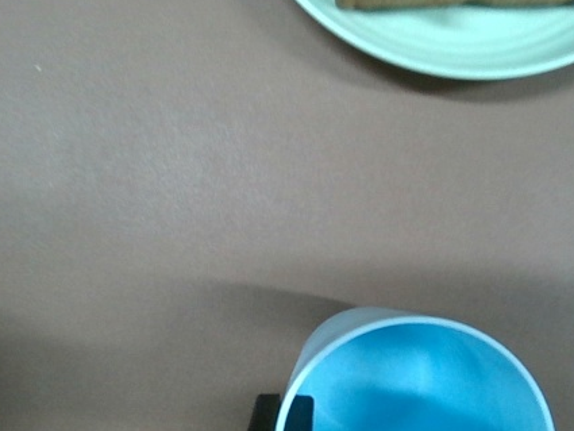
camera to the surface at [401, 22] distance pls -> approximately 8.8in
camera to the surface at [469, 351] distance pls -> approximately 6.8in
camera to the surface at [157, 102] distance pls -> approximately 9.4in
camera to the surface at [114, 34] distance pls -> approximately 9.5in
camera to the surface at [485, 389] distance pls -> approximately 6.6in
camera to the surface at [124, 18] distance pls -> approximately 9.5in
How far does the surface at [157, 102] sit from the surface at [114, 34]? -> approximately 1.4in
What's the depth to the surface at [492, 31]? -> approximately 8.7in
